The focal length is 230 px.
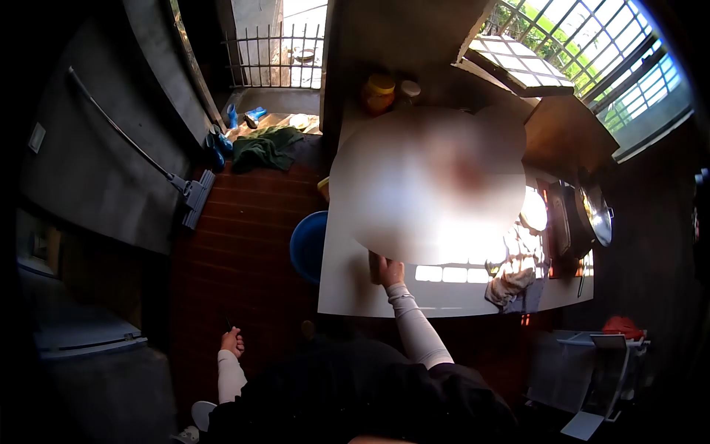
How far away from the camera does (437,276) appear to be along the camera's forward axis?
0.70 metres

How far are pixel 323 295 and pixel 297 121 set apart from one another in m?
1.50

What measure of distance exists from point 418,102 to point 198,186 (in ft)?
4.34

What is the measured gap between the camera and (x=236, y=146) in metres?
1.33

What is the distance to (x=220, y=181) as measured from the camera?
126.8 centimetres

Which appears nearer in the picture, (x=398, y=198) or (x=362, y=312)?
(x=362, y=312)

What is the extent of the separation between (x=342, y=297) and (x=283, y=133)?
1309mm

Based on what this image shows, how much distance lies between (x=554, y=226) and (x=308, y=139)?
1.61 m

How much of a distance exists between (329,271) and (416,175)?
0.40 metres

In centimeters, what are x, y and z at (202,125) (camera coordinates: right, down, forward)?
(-110.3, -68.6, 112.6)

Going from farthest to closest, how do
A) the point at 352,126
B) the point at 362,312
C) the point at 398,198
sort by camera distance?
the point at 352,126
the point at 398,198
the point at 362,312

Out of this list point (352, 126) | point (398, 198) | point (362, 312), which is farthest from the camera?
point (352, 126)

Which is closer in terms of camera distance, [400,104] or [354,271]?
[354,271]

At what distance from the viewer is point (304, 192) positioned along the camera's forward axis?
1.31m

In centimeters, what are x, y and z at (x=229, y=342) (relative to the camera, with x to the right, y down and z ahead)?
(-34.3, 29.2, 44.6)

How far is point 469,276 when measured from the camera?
71.8cm

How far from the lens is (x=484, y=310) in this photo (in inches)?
26.86

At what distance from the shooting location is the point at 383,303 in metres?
0.57

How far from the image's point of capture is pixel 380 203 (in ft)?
2.20

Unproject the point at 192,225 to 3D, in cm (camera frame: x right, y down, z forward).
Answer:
(-110.6, -0.9, 114.6)

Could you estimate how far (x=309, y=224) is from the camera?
918 millimetres

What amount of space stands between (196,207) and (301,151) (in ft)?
2.62
